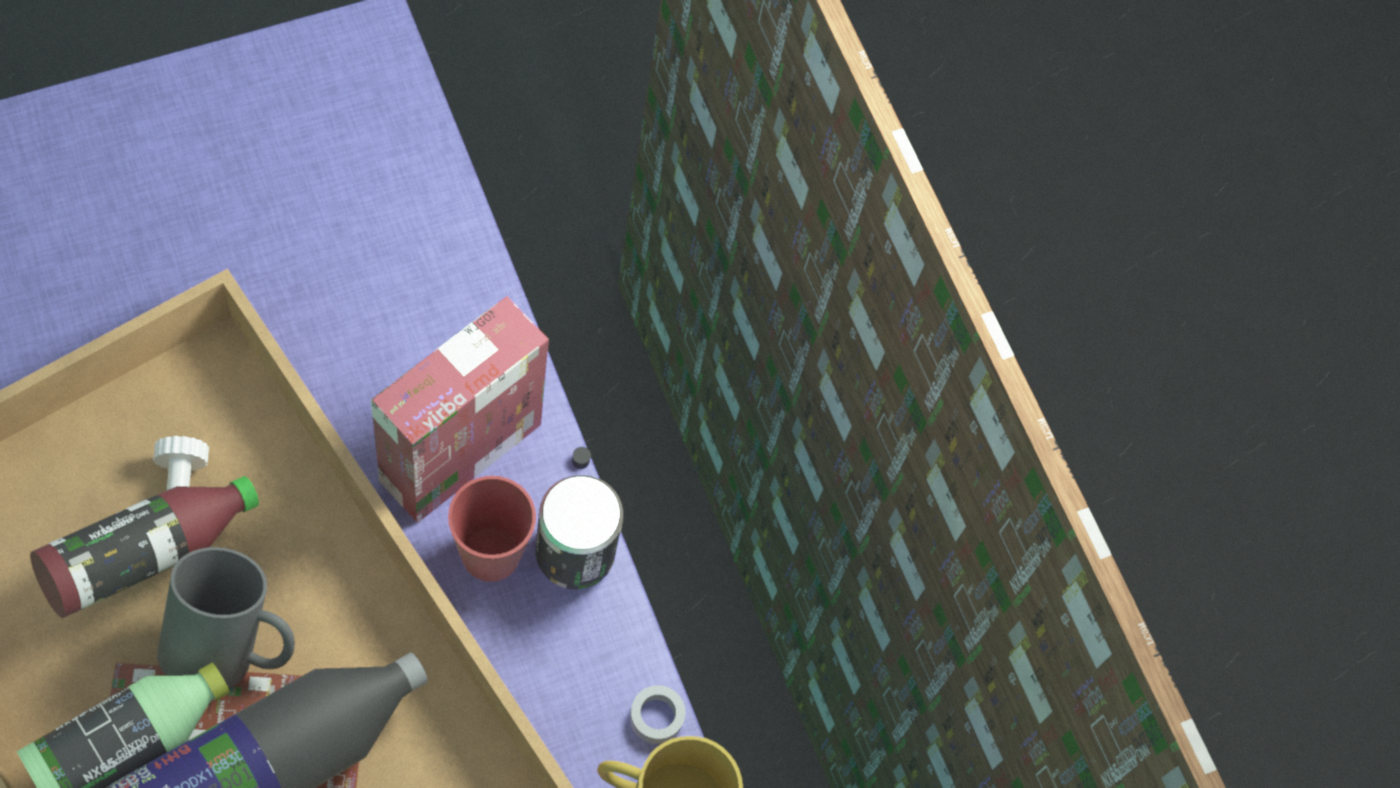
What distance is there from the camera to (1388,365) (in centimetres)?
313.9

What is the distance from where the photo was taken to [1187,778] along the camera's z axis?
5.458ft

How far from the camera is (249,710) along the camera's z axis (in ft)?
5.698

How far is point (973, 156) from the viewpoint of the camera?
320.7 cm

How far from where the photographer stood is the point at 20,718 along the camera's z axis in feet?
5.931

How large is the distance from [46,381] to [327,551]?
0.960 feet

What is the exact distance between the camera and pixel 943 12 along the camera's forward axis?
3.306 m

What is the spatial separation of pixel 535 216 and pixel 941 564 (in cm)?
120.8

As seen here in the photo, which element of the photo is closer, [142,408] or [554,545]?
[554,545]

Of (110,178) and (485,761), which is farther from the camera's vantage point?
(110,178)

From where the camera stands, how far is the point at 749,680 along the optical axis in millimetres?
2843

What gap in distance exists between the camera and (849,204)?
199.3 cm

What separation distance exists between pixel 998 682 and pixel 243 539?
0.733 m

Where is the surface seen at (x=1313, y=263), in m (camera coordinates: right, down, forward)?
(0.944, -0.201, 3.195)

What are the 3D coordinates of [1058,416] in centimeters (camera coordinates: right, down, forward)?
(52.6, 3.3, 304.8)

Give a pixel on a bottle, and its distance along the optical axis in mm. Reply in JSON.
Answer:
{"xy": [123, 731], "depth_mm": 1707}

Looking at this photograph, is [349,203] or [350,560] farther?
[349,203]

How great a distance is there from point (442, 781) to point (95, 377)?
0.494m
